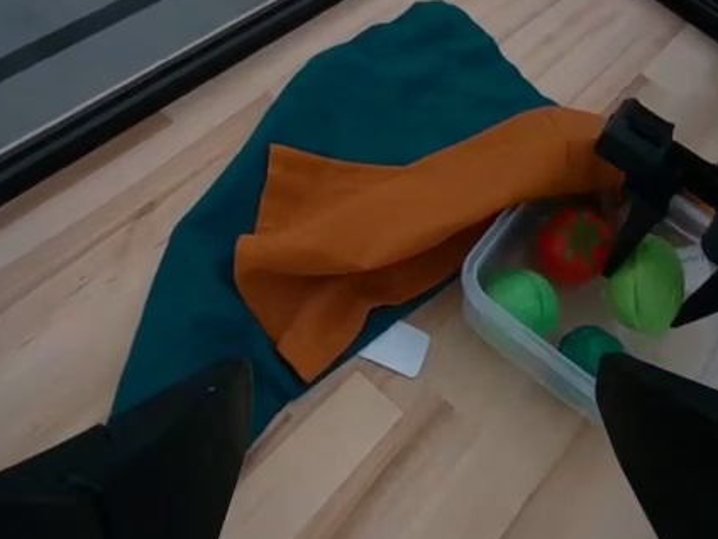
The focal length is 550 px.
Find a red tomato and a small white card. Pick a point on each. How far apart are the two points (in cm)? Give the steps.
Red tomato: at (574, 239), depth ~ 37.8 cm
Small white card: at (398, 348), depth ~ 37.4 cm
Offset across the image ~ 14.3 cm
Depth offset = 37.8 - 37.4 = 0.4 cm
Straight-line distance = sqrt(offset across the image**2 + depth offset**2) = sqrt(14.3**2 + 0.4**2) = 14.3 cm
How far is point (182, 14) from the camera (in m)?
1.615
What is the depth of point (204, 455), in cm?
8.3
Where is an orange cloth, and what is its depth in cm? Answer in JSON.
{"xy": [368, 231], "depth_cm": 36.3}
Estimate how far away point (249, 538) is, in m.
0.313
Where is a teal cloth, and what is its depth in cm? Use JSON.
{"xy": [402, 90], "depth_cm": 46.9}
